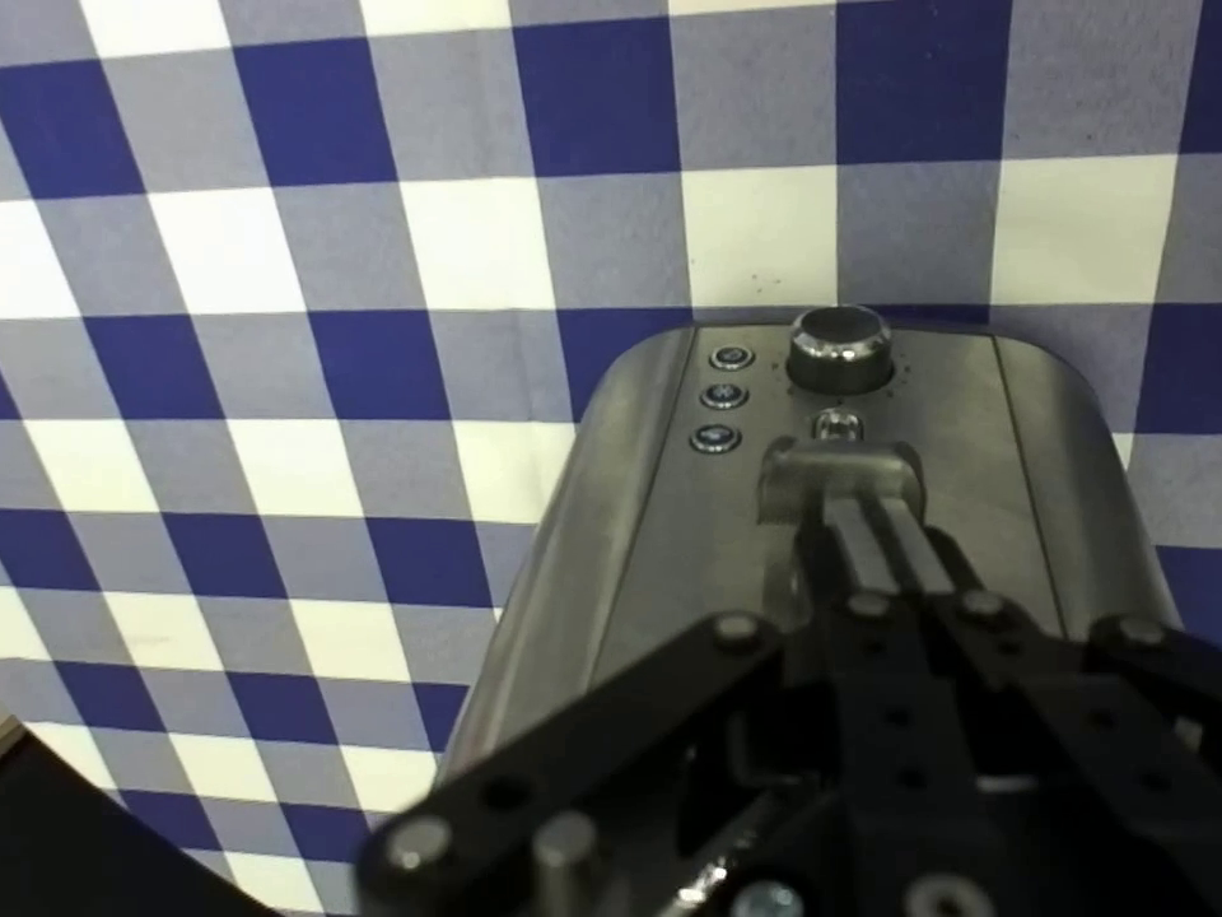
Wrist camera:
[request] Can you estimate how wide the knob at (842,364) actually is?
[reply] ~2.3 cm
[request] Camera distance of the knob at (842,364)?
[reply] ~21.8 cm
